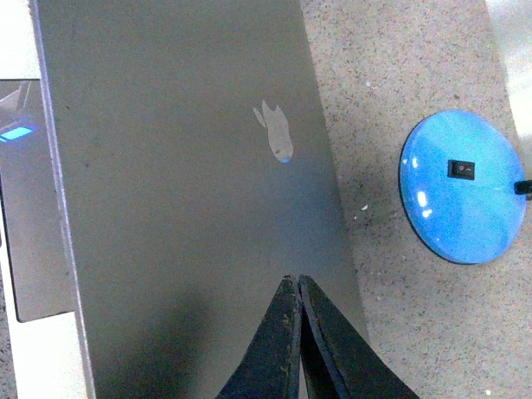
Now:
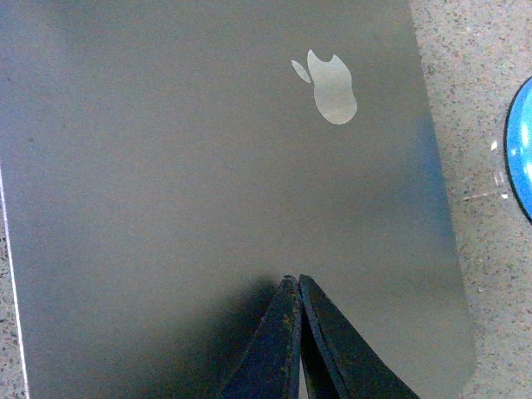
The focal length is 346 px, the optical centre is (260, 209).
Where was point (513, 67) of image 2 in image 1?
[406, 114]
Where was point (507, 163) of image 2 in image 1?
[400, 192]
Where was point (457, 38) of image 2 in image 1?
[358, 91]
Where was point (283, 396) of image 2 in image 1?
on the gripper
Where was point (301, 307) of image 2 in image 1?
on the gripper
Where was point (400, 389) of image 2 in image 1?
on the gripper
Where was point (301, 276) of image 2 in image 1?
on the gripper
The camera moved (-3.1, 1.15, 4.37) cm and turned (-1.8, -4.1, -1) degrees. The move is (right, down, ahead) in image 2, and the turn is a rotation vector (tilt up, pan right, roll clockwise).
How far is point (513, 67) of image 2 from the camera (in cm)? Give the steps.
Same point in image 1: (406, 114)
Lens distortion: small
Without the rotation = (406, 114) rotated by (1.8, 4.1, 1) degrees = (440, 102)
Parallax in x = 440 - 513 = -73 px
Pixels from centre = 440 - 260 = 180 px
Depth = (focal length × move right - pixels from centre × move ahead) / parallax = (346 × (-3.1) - 180 × 4.37) / (-73) = (-1072.6 - 786.6) / (-73) = -1859.2 / (-73) = 25.5 cm
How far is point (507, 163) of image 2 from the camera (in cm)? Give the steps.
Same point in image 1: (400, 192)
Lens distortion: small
Without the rotation = (400, 192) rotated by (1.8, 4.1, 1) degrees = (430, 183)
Parallax in x = 430 - 507 = -77 px
Pixels from centre = 430 - 260 = 170 px
Depth = (focal length × move right - pixels from centre × move ahead) / parallax = (346 × (-3.1) - 170 × 4.37) / (-77) = (-1072.6 - 742.9) / (-77) = -1815.5 / (-77) = 23.6 cm
